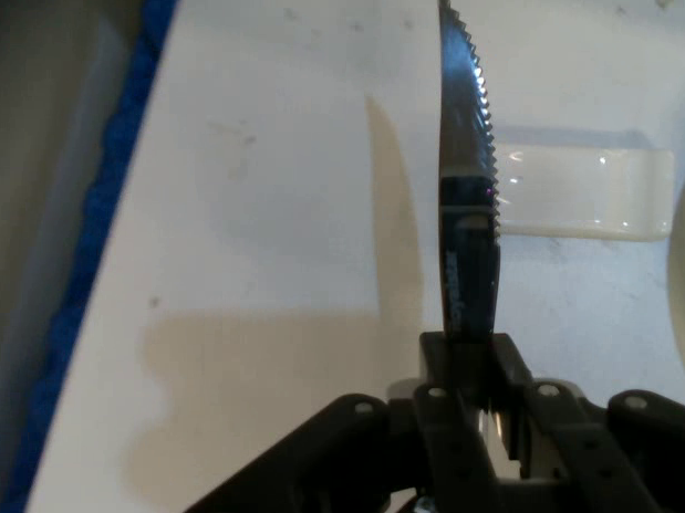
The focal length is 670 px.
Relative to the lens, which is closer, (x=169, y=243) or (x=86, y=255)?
(x=169, y=243)

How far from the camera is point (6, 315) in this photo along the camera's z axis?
497 millimetres

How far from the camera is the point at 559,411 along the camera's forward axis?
0.415ft

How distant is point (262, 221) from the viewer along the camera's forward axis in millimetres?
270

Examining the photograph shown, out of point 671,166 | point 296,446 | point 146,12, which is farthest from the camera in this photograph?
point 146,12

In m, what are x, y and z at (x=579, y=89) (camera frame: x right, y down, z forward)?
(0.091, -0.065, 0.260)

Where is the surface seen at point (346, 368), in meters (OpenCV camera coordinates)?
(0.002, 0.044, 0.264)

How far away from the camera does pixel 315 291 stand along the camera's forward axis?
0.875ft

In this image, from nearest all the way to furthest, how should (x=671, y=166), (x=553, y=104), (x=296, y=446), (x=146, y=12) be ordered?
(x=296, y=446) → (x=671, y=166) → (x=553, y=104) → (x=146, y=12)

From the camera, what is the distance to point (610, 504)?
0.304ft

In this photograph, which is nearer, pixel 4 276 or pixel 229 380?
pixel 229 380

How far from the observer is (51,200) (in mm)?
497

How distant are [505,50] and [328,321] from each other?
12.7 centimetres

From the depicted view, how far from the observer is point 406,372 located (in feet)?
0.857

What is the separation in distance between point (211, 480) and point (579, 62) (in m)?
0.218

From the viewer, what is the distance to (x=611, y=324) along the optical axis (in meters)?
0.254

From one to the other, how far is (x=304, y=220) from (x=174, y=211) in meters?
0.054

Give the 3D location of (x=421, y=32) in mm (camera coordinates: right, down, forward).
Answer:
(31, -89, 267)

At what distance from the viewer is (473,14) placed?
26.5 centimetres

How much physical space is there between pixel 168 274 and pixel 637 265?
0.183 m

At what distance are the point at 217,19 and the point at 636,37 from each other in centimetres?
16.6

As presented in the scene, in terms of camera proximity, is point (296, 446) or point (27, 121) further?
point (27, 121)

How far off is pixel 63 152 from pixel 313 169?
0.301m
